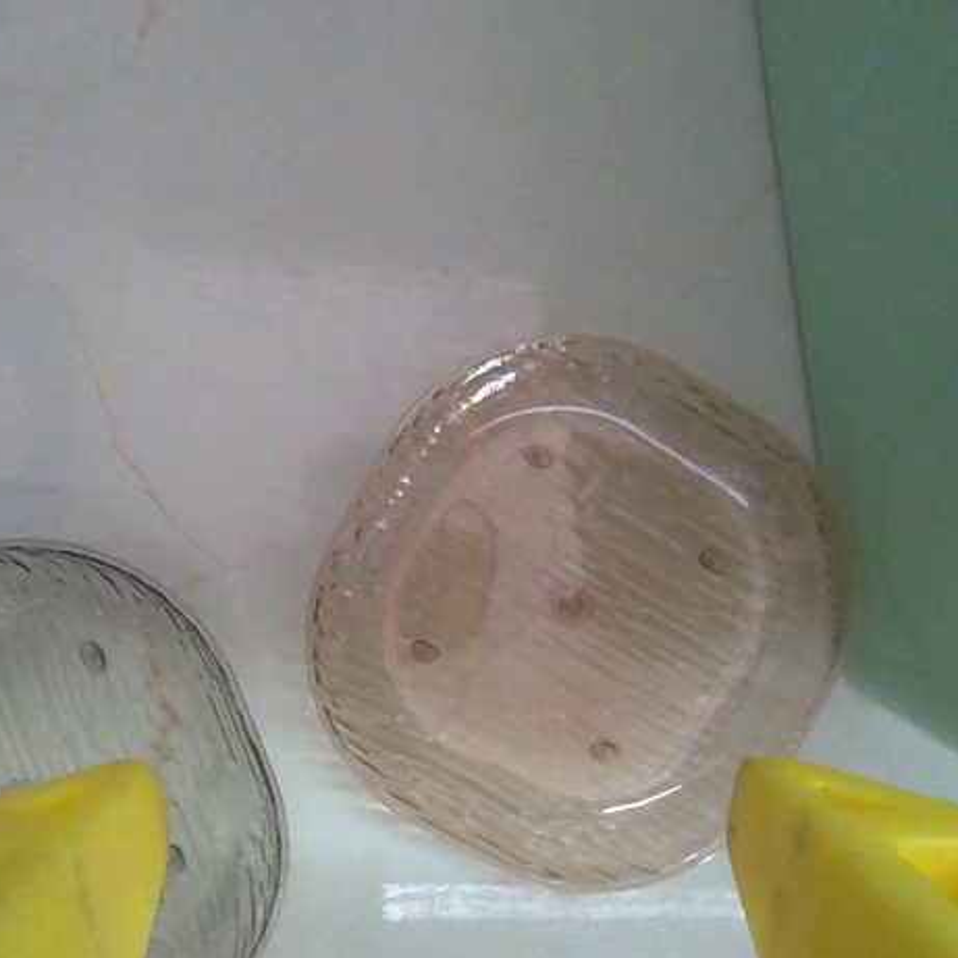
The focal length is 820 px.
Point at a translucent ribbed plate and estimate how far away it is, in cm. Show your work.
Pixel: (578, 601)
Edge pixels: (450, 835), (712, 389)
Apparent size = √((712 − 450)² + (835 − 389)²) = 517 px
Actual size ≈ 15.4 cm
Distance = focal length × actual size / apparent size = 820 × 15.4 / 517 = 24.4 cm
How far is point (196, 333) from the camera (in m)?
0.230
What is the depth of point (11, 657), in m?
0.227
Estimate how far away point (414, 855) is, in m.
0.240
